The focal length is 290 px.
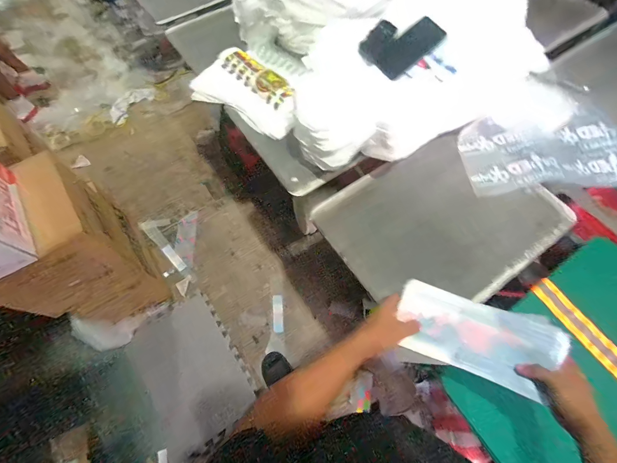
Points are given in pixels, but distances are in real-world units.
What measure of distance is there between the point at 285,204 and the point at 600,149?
1.279m

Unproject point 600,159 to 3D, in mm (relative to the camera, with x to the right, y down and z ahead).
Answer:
(809, -200, 815)

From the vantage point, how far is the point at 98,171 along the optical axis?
1768 mm

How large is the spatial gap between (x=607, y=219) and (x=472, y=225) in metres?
0.355

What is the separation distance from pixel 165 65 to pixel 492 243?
2.649 meters

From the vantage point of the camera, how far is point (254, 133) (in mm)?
846

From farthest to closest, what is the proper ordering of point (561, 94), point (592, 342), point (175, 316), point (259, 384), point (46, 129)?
point (46, 129) → point (175, 316) → point (259, 384) → point (561, 94) → point (592, 342)

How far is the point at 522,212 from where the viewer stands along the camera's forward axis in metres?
0.764

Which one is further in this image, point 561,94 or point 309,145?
point 561,94

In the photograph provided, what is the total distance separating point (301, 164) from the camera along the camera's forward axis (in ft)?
2.660

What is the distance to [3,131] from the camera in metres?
1.099

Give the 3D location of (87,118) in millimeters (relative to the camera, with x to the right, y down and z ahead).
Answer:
(-1557, -792, 2066)

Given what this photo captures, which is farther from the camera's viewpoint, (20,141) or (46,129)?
(46,129)

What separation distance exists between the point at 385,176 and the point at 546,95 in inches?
22.19

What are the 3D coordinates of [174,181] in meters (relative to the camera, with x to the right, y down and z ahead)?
(-0.829, -0.312, 1.817)

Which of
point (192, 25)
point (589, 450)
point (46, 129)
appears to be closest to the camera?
point (589, 450)

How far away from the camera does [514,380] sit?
469 mm

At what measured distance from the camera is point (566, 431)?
1.402ft

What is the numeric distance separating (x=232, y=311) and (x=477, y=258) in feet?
3.824

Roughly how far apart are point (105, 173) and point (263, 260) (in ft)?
3.691

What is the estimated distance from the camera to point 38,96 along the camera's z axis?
2.006 m

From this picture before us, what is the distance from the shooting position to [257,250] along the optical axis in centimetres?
163.1

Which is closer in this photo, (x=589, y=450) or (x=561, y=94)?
(x=589, y=450)
